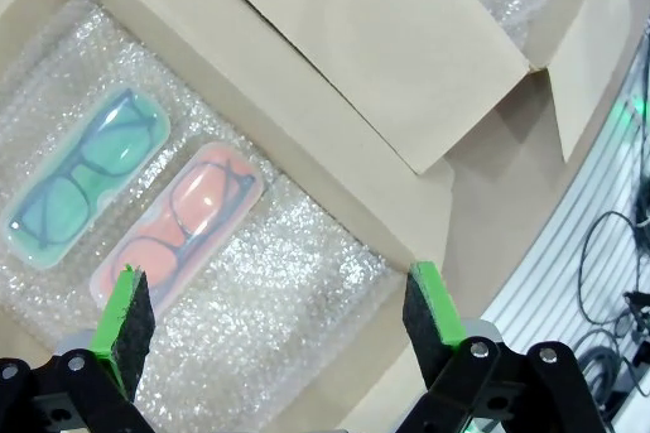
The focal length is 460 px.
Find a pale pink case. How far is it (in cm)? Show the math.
Position in the image: (181, 226)
Opposite edges: (147, 210), (206, 262)
Span in the image = sqrt((206 - 147)**2 + (262 - 210)**2) = 79 px
Actual span ~ 6.4 cm
Depth = focal length * actual span / span in the image = 460 * 6.4 / 79 = 37.3 cm
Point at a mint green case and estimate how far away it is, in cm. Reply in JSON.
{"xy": [88, 174], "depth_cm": 32.6}
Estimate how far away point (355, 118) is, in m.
0.353
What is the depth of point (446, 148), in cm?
34.9
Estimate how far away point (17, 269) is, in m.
0.339
